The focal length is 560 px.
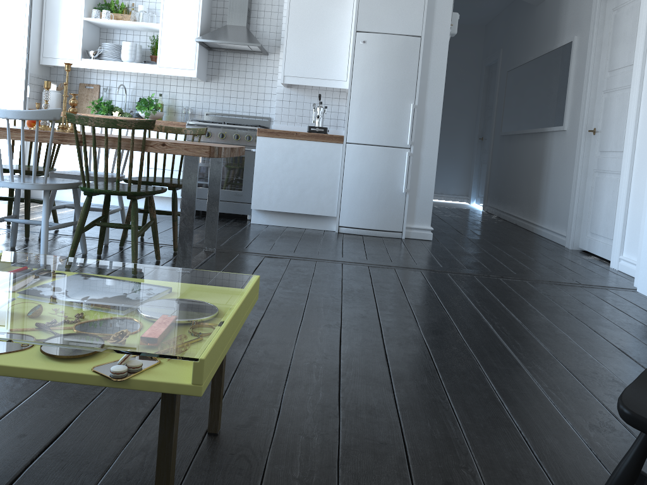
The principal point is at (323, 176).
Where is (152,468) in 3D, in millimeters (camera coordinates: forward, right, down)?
(1262, -388, 664)

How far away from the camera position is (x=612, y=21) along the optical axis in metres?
5.02

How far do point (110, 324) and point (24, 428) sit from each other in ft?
22.8

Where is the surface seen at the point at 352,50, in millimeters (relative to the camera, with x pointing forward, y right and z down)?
(4946, 261, -1121)

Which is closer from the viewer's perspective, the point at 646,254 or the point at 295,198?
the point at 646,254

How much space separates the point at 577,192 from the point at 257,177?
118 inches

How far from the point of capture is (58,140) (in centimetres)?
291

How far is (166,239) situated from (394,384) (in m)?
2.59

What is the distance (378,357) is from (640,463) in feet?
4.04

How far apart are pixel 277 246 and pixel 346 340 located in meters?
1.94

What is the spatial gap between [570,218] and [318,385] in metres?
4.28

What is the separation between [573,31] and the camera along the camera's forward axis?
5745 millimetres

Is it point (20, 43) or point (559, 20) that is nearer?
point (559, 20)

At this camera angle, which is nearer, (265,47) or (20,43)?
(265,47)

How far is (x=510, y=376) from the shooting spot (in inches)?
79.0

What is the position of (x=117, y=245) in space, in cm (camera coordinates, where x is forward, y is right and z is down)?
(365, -136, 45)

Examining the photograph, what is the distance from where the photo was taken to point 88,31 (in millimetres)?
5621

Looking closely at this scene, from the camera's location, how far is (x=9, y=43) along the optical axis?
1363 cm

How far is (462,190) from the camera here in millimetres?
9829

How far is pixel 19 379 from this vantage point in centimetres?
165

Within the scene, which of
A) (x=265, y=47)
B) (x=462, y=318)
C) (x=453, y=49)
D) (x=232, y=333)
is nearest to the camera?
(x=232, y=333)

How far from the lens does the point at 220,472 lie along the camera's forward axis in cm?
127

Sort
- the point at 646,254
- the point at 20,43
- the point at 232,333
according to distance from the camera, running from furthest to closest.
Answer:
the point at 20,43, the point at 646,254, the point at 232,333
